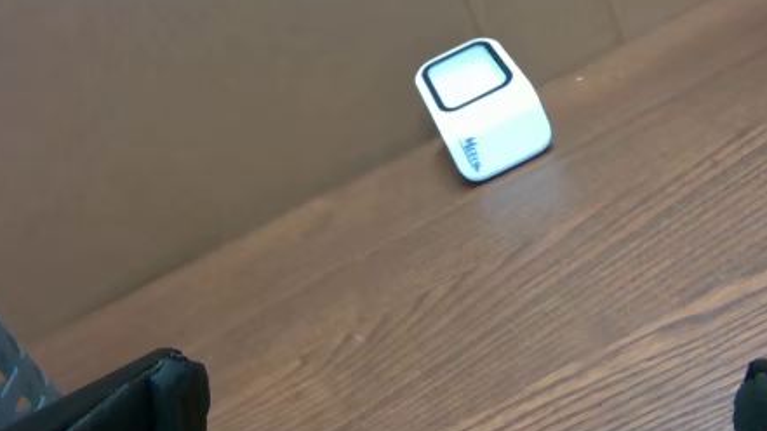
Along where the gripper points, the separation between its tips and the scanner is 384 mm.
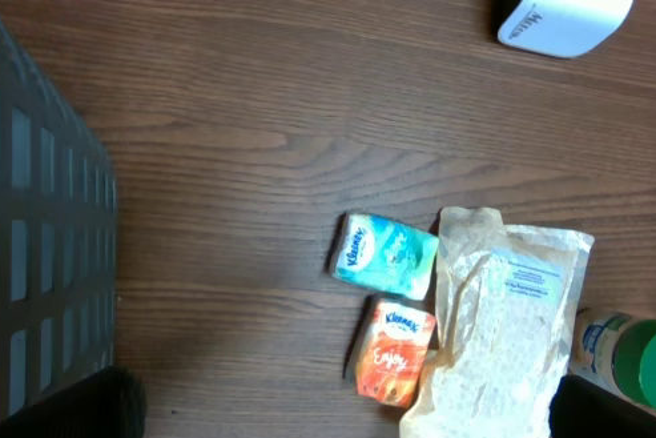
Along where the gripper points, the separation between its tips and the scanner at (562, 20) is 309 mm.
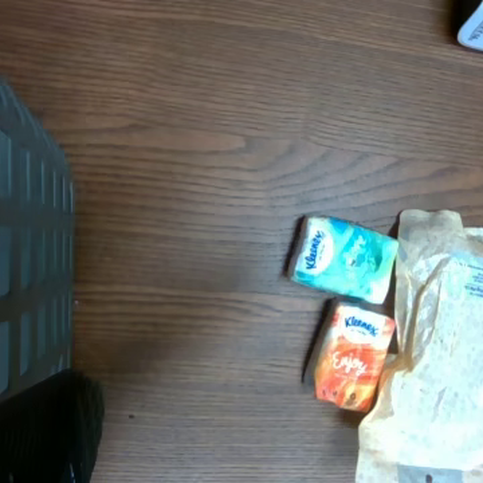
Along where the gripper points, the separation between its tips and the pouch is 197 mm.
